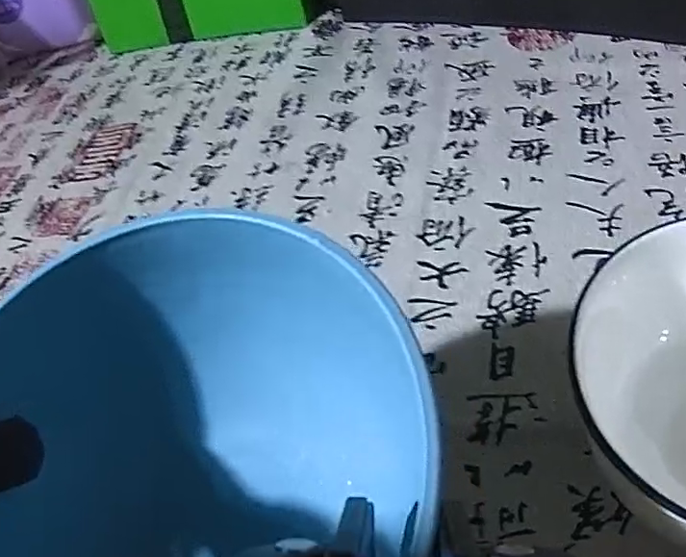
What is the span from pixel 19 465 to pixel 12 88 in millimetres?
510

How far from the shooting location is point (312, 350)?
0.188m

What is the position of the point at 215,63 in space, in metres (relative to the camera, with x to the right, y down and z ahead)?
(-0.094, -0.158, 0.505)

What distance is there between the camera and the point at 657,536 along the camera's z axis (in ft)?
0.700

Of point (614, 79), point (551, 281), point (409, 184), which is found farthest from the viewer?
point (614, 79)

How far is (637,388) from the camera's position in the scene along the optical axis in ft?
0.779

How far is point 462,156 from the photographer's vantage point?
372 mm

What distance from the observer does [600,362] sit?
0.696ft

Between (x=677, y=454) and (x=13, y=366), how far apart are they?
0.221 metres

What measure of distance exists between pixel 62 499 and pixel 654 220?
27.5cm

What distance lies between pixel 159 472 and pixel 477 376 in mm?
130

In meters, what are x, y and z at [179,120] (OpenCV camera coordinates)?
(-0.109, -0.105, 0.459)

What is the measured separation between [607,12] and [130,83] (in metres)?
0.347

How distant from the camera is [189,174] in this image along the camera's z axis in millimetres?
411

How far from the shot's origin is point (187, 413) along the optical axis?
20.7cm

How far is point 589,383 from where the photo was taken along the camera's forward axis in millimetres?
198

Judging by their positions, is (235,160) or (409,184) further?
(235,160)

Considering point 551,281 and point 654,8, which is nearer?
point 551,281

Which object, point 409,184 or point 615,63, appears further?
point 615,63

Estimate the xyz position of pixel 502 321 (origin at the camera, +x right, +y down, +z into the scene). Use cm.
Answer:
(6.6, 1.8, 29.1)

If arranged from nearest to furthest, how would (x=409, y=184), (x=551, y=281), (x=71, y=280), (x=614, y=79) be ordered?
(x=71, y=280)
(x=551, y=281)
(x=409, y=184)
(x=614, y=79)

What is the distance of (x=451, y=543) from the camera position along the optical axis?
11.0 centimetres

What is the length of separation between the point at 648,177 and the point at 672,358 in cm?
12.6
